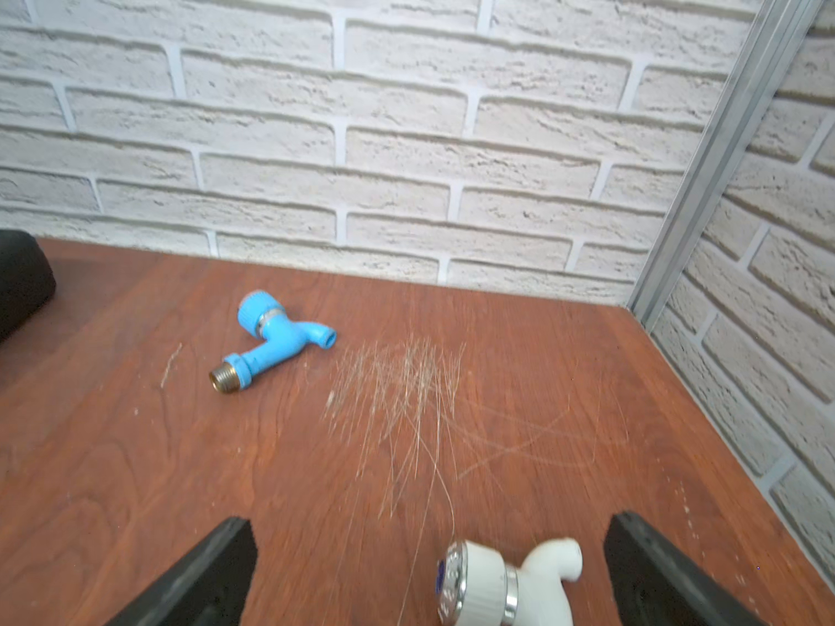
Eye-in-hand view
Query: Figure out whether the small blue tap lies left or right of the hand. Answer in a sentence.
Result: Compared with the jaws, the small blue tap is off to the left.
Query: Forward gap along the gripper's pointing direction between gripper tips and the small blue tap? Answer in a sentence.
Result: Measured along the approach axis, the fingertips are short of the small blue tap by 233 mm.
